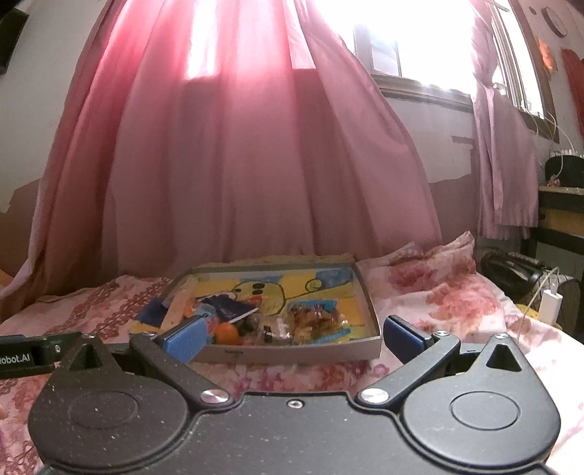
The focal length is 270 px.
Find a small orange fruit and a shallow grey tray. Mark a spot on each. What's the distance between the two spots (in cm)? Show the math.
Small orange fruit: pixel (227, 334), depth ≈ 33.0 cm
Shallow grey tray: pixel (292, 353), depth ≈ 31.6 cm
Offset in the image plane ≈ 8.5 cm
Depth offset = 33.0 - 31.6 = 1.4 cm
Total distance = √(offset in the image plane² + depth offset²) = √(8.5² + 1.4²) = 8.6 cm
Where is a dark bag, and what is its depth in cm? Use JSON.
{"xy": [511, 270], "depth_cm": 50.0}
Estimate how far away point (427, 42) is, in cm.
64.0
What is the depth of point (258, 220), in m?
0.69
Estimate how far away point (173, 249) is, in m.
0.71
